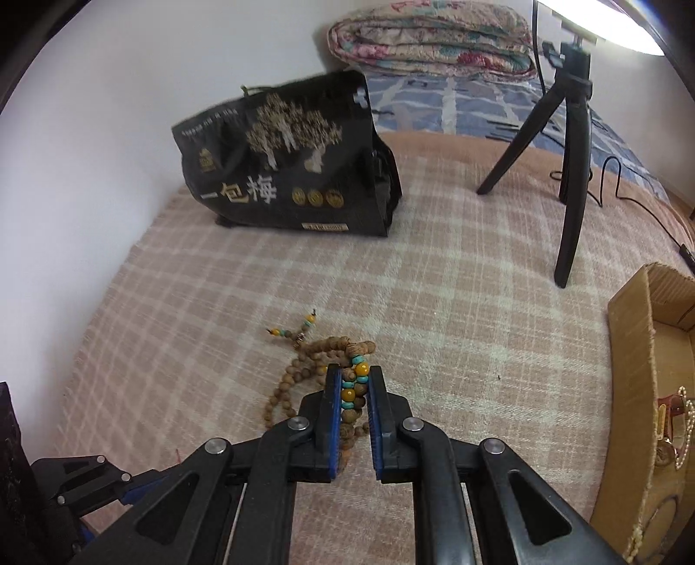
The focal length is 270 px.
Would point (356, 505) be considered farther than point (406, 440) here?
Yes

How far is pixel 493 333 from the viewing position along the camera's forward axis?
0.171 m

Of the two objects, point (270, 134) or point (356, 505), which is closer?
point (356, 505)

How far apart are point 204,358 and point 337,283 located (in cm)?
13.5

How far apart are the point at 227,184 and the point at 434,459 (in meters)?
0.294

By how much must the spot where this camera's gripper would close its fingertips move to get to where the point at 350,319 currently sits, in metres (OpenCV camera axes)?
(0.000, -0.024, 0.072)

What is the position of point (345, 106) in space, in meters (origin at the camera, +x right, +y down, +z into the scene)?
(-0.003, -0.136, 0.150)

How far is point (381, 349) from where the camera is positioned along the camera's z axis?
0.183 m

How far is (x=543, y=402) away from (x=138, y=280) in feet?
1.548

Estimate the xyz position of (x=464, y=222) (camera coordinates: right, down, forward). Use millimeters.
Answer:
(110, -76, 230)

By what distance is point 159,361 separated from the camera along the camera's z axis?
21.6 cm

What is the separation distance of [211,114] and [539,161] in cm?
40.5

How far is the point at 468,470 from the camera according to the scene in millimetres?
61

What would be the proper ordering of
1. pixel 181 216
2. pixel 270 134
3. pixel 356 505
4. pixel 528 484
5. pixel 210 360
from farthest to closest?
pixel 181 216 → pixel 210 360 → pixel 270 134 → pixel 356 505 → pixel 528 484

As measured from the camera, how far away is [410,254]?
0.222 meters

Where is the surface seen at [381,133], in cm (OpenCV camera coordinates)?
(5.0, -26.7, 36.0)

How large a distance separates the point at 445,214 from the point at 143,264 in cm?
41.5

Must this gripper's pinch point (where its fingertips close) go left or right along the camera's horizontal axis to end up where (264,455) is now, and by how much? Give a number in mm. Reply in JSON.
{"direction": "left", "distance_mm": 24}

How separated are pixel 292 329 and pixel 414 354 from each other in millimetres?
95

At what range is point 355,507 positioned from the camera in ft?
0.427

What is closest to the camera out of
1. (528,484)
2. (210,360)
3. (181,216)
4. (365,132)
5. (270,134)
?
(528,484)

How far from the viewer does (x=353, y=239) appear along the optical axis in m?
0.244

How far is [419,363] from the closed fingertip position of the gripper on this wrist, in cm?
6.3

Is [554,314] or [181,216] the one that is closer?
[554,314]

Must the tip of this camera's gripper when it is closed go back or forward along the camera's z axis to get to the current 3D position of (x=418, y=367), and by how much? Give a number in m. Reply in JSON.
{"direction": "forward", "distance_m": 0.042}

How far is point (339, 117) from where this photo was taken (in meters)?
0.159

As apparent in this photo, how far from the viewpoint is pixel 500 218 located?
22.6 cm
